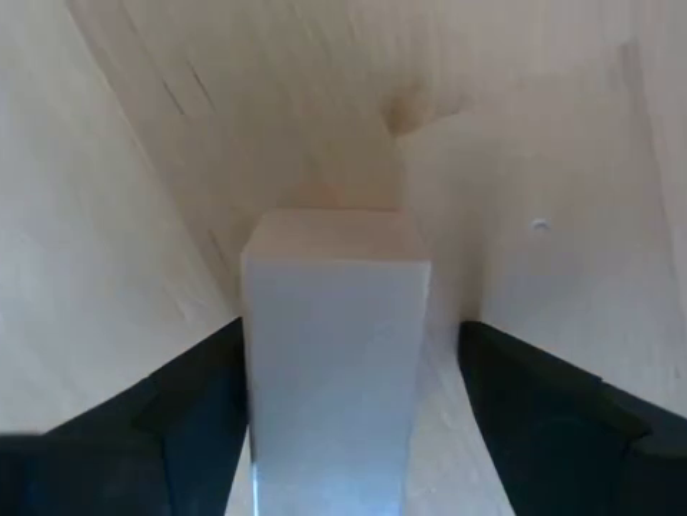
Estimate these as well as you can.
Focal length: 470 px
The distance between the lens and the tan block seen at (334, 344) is 7.4 cm.
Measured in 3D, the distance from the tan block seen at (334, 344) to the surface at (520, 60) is 5.7 cm.
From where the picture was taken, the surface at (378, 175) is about 8.7 cm away.
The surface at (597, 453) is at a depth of 6.4 cm.
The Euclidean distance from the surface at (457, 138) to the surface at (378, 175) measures 1.5 cm.
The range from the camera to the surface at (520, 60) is 7.8 cm.
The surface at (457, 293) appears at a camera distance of 9.6 cm.
